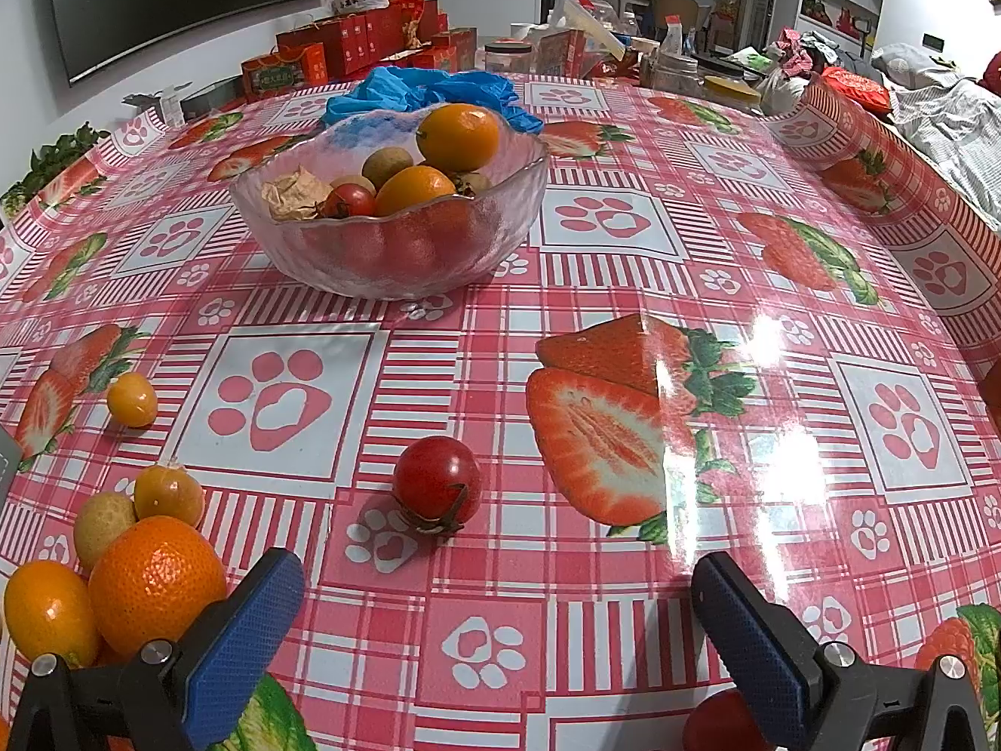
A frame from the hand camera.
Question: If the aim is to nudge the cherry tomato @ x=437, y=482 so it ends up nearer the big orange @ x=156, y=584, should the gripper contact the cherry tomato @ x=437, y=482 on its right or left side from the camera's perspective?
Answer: right

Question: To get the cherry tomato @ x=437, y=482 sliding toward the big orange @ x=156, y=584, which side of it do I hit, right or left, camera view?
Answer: right

